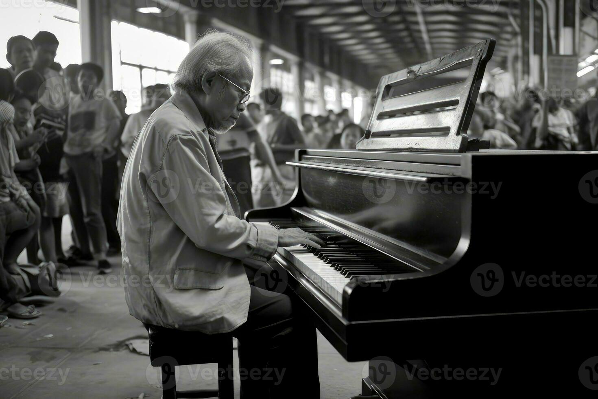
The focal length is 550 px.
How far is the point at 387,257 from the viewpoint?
77.5 inches

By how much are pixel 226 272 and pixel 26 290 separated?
3.52 meters

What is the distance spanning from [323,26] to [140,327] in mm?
8135

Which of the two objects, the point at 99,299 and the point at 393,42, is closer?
the point at 99,299

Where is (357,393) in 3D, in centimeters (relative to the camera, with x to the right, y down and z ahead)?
(33, 109, 310)

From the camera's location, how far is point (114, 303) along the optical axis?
5.05 m

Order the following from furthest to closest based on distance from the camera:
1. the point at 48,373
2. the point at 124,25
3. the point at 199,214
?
the point at 124,25
the point at 48,373
the point at 199,214

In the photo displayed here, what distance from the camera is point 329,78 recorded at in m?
12.0

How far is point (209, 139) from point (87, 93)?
14.9 ft

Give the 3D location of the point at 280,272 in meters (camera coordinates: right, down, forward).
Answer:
(-0.09, 0.34, 2.54)

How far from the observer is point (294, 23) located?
10500 millimetres

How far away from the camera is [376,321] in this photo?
1.54 meters

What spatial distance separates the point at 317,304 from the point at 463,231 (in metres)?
0.53

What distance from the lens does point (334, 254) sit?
6.89 ft

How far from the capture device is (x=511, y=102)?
12031mm

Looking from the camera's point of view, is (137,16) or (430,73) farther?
(137,16)

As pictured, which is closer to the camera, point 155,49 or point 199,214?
point 199,214

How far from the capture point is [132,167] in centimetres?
209

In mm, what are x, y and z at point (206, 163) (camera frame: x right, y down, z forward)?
(-339, -132, 2018)

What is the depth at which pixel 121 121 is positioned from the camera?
6.63 m

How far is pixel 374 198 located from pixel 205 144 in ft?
2.37

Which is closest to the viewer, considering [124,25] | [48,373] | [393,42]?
[48,373]

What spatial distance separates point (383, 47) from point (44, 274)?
8.52m
